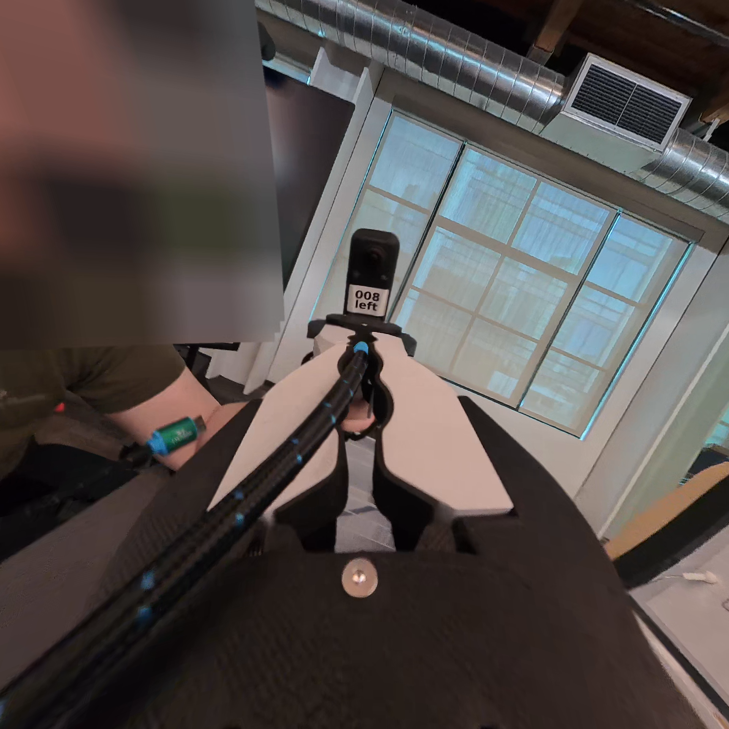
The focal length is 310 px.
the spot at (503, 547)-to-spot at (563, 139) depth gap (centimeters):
205
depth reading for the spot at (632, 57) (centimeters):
218
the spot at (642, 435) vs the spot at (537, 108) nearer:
spot at (537, 108)
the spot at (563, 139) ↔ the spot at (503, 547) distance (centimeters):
292
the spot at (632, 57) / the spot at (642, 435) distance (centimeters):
293
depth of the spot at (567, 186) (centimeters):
277
